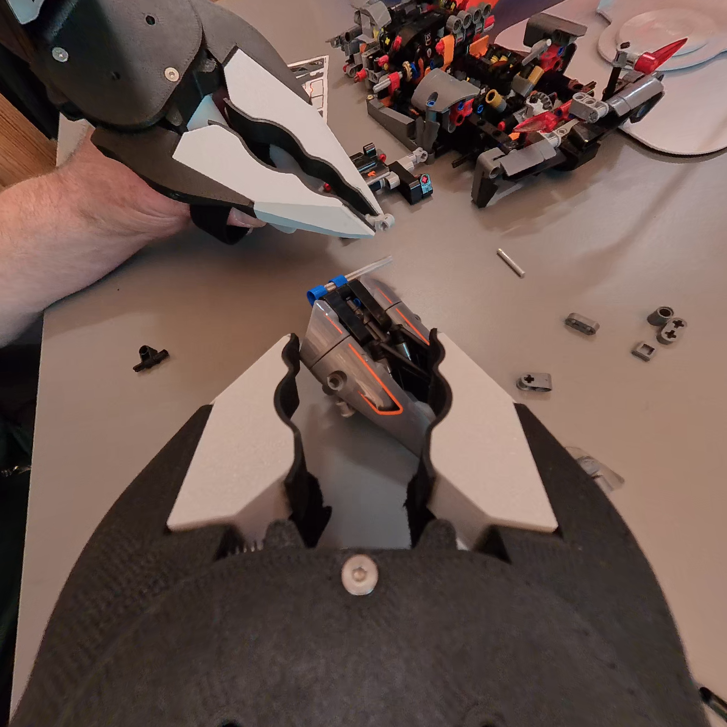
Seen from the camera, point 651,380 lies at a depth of 15.0 cm.
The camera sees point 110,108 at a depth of 13.3 cm.
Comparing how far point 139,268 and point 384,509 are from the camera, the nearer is point 384,509.
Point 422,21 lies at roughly 24.9 cm from the camera.
